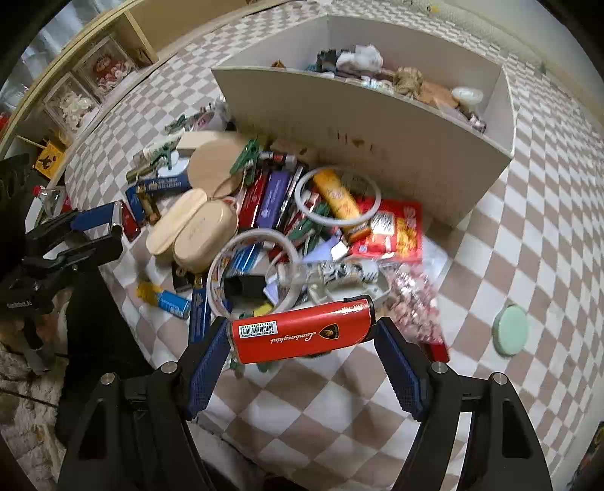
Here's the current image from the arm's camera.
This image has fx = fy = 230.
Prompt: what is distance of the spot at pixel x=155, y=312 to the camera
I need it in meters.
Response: 0.212

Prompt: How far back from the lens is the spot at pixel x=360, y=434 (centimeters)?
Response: 15.3

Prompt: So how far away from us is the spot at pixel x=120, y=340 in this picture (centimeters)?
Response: 21.5

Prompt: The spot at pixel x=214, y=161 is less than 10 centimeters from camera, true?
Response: No

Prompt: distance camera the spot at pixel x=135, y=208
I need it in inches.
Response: 9.9

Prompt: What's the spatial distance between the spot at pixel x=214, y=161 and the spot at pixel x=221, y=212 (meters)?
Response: 0.077

